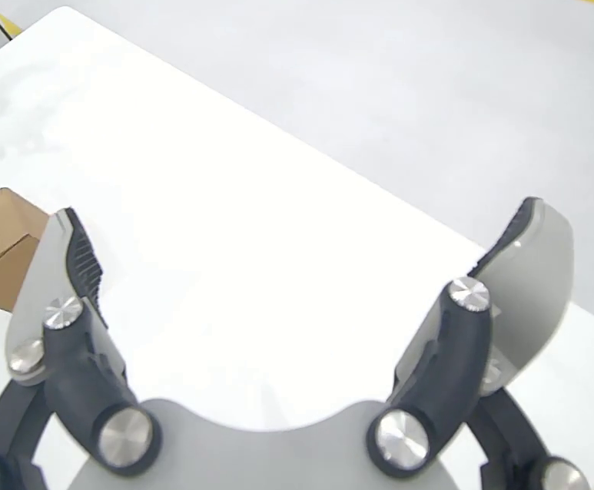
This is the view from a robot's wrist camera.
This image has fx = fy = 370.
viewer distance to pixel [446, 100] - 113.7 centimetres
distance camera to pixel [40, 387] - 7.8 centimetres
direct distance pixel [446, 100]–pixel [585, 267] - 61.9 centimetres
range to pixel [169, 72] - 49.7 centimetres
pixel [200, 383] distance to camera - 33.6 centimetres
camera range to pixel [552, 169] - 99.2 centimetres
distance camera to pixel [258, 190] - 39.9 centimetres
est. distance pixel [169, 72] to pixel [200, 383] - 41.9 centimetres
